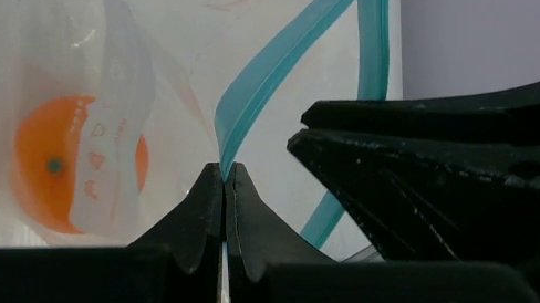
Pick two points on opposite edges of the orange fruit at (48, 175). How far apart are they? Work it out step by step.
True span: about 8.0 cm
Edge pixels: (43, 225), (56, 98)
Apparent span = sqrt((56 - 43)^2 + (225 - 98)^2) = 128 px
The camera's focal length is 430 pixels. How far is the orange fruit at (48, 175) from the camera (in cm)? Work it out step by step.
Distance = focal length * true span / apparent span = 430 * 8.0 / 128 = 26.9 cm
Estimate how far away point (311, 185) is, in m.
0.48
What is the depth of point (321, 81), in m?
0.49
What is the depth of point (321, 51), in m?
0.49
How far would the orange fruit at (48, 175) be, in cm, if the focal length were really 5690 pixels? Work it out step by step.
Distance = focal length * true span / apparent span = 5690 * 8.0 / 128 = 355.6 cm
